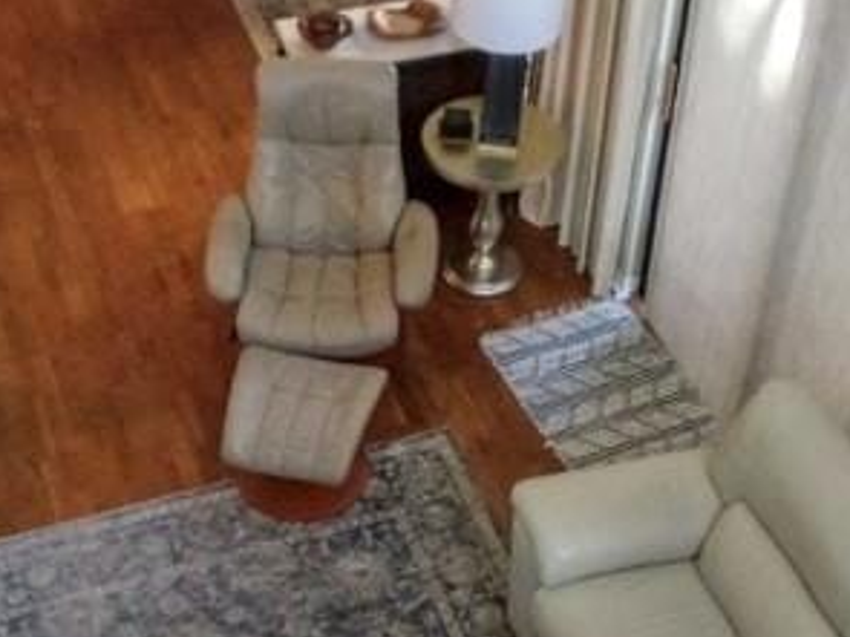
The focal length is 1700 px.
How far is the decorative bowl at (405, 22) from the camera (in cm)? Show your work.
Edge pixels: (367, 27), (444, 14)
True size: about 30.3 cm
Size in pixels = sqrt((444 - 367)^2 + (27 - 14)^2) = 78 px
Distance = focal length * true size / size in pixels = 1700 * 30.3 / 78 = 660.4 cm
